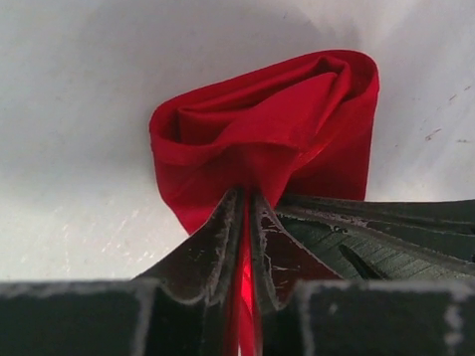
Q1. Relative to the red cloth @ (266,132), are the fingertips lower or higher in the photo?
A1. lower

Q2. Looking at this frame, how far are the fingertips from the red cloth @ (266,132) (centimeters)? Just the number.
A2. 2.9

